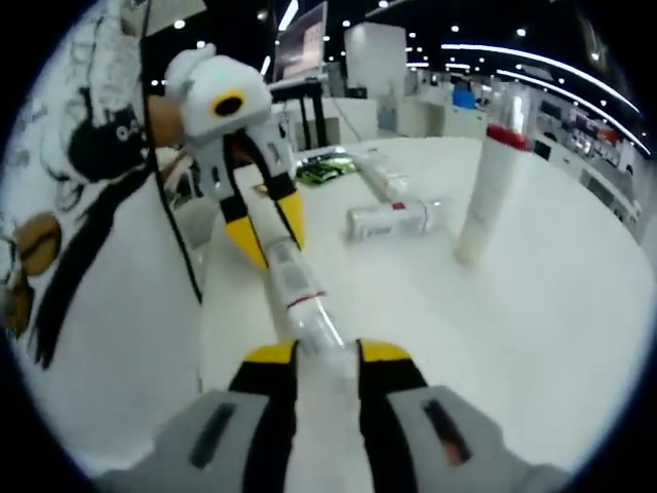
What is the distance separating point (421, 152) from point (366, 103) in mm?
1716

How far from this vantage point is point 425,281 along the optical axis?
0.565 ft

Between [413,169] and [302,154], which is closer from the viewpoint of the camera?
[413,169]

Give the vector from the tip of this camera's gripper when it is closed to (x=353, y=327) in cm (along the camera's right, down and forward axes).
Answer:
(0.7, 0.5, 2.2)

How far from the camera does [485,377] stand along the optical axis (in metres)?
0.10

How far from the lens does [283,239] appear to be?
0.626 feet

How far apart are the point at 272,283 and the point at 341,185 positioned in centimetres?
19.7

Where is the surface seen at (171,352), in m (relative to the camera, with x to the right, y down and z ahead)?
(-0.102, 0.070, 0.099)

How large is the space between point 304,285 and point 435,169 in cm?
34.5

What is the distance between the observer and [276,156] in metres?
0.18

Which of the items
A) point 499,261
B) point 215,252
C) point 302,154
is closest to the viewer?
point 499,261

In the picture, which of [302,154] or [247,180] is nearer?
[247,180]

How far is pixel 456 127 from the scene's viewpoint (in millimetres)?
2033

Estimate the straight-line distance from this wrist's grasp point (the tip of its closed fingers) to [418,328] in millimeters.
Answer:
57

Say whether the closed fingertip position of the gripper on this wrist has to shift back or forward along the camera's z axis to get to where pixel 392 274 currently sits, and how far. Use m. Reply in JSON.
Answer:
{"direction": "forward", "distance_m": 0.055}

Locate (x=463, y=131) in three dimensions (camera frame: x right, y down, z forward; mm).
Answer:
(1636, -1375, 1966)

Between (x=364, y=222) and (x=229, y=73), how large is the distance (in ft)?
0.58

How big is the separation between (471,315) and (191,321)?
0.23 m

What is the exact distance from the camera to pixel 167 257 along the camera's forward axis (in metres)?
0.13

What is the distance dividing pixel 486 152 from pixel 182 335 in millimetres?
268

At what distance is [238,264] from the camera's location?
0.21 m

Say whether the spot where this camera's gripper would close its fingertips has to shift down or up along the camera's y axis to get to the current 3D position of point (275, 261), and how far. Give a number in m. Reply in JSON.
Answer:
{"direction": "up", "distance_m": 0.042}

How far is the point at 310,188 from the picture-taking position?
12.72 inches

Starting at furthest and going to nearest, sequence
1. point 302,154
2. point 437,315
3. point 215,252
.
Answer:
point 302,154, point 215,252, point 437,315

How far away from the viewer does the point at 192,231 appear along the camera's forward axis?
80.0 centimetres

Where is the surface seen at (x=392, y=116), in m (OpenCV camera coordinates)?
(1.179, -2.375, 3.335)
